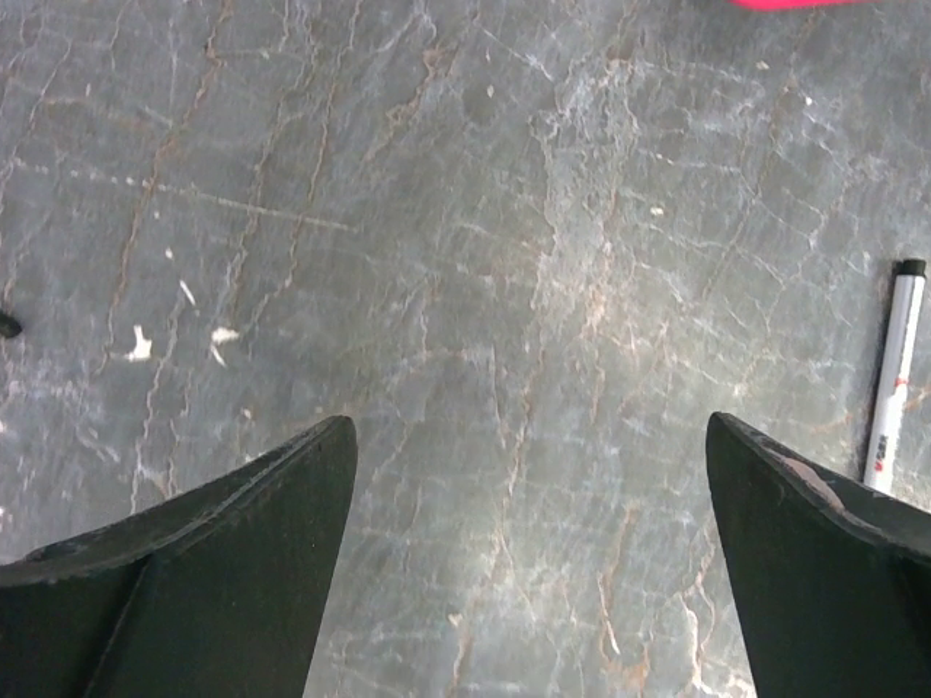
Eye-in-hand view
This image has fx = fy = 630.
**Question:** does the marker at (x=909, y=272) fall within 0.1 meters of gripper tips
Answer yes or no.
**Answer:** no

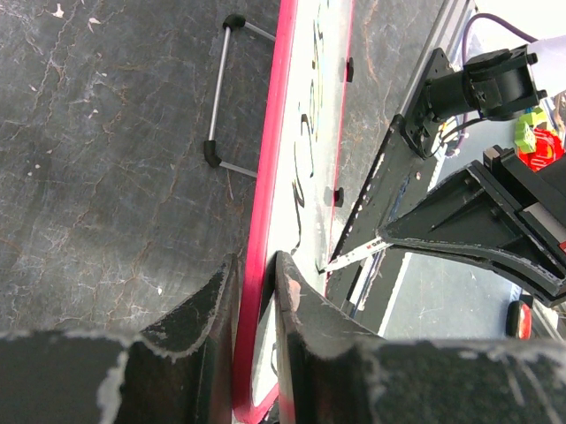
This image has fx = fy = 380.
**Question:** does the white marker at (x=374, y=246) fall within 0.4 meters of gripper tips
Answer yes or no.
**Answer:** yes

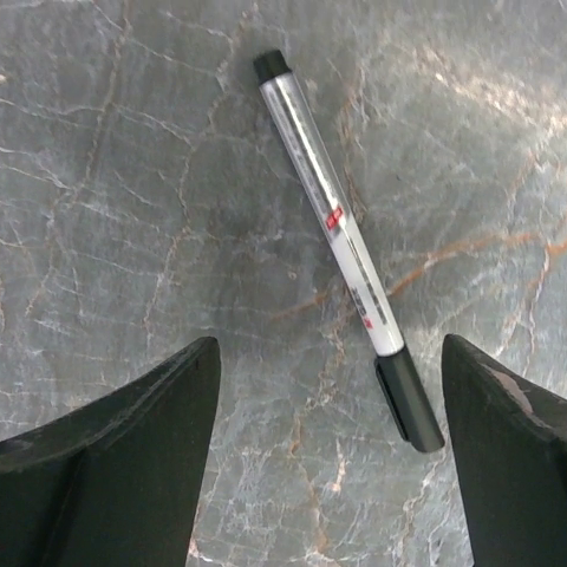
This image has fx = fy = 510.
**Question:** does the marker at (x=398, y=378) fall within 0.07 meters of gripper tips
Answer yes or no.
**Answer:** yes

